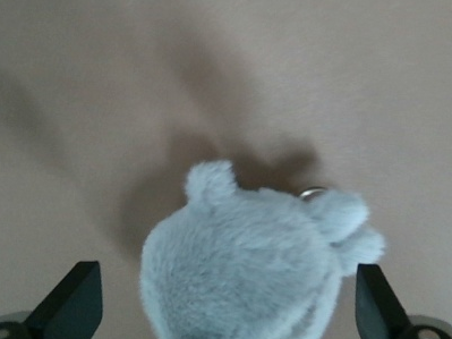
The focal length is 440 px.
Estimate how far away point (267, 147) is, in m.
0.223
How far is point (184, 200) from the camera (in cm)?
22.2
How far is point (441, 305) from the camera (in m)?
0.276
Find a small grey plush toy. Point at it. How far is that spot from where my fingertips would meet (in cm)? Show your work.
Where the fingertips would meet: pixel (228, 288), depth ~ 16.4 cm
Small grey plush toy: pixel (244, 268), depth ~ 16.6 cm
Ahead = object depth - fingertip depth = 16.6 - 16.4 = 0.2 cm
Right of the fingertips ~ 0.6 cm
Down from the fingertips ~ -0.7 cm
Distance = sqrt(ahead**2 + right**2 + down**2) = sqrt(0.2**2 + 0.6**2 + (-0.7)**2) = 0.9 cm
